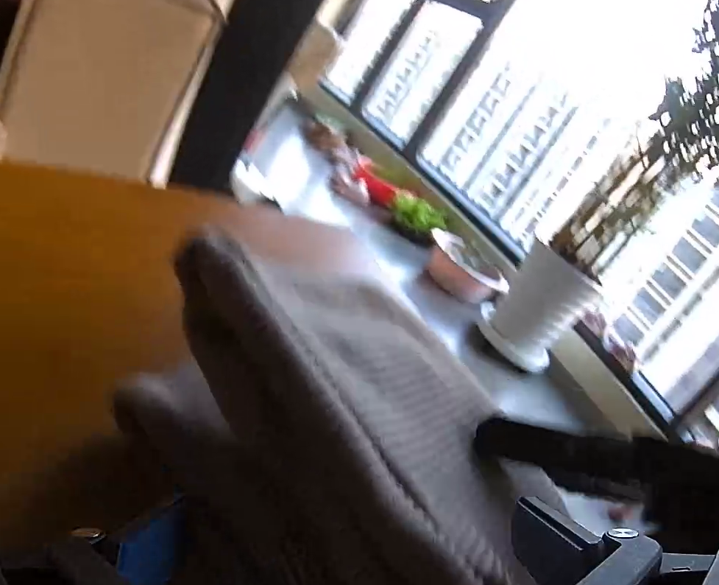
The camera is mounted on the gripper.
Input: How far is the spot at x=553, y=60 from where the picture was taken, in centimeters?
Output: roughly 236.8 centimeters
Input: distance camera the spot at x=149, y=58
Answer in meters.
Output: roughly 0.584 meters
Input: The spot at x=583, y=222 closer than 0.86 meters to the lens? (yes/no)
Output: no
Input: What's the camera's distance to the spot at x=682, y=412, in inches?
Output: roughly 66.9 inches
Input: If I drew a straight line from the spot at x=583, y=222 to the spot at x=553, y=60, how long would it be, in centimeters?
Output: roughly 109.8 centimeters
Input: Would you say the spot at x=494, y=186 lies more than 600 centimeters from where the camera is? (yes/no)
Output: no
